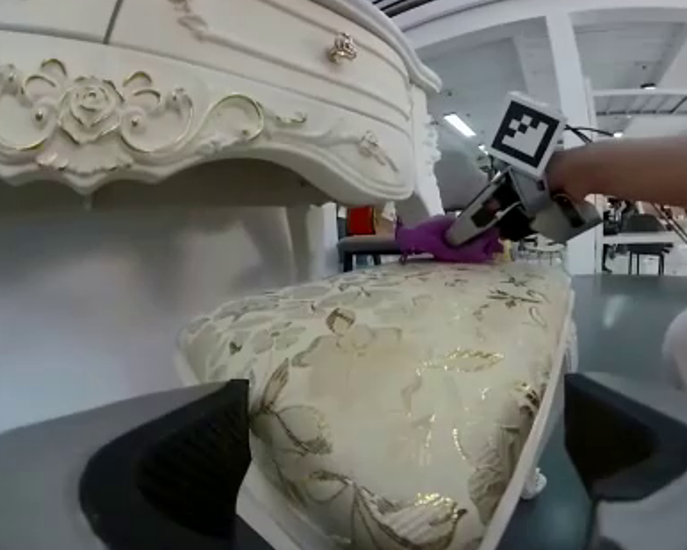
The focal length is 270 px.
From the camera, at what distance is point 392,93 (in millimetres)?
297

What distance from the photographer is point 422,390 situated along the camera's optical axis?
100 millimetres

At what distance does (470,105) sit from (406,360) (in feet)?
15.231

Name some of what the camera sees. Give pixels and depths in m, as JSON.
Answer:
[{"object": "seat", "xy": [399, 356], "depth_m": 0.120}]

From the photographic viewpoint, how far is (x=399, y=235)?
352 mm

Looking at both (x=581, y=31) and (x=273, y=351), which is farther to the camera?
(x=581, y=31)

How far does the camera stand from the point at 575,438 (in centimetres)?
7.0

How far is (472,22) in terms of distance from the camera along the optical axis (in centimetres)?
169.8

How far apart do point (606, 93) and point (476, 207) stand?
253.1 cm

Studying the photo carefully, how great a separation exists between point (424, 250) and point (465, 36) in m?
2.875

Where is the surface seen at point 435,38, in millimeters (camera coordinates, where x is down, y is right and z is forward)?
(-2365, 777, 1988)

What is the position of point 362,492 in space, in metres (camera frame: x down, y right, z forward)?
(0.067, 0.002, 0.072)

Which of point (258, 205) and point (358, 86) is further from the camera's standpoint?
point (258, 205)

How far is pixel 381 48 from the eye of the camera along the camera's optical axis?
0.272 meters

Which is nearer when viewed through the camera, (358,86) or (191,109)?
(191,109)

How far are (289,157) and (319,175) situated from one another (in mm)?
40

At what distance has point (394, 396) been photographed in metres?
0.100

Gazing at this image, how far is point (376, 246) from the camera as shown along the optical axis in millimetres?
711
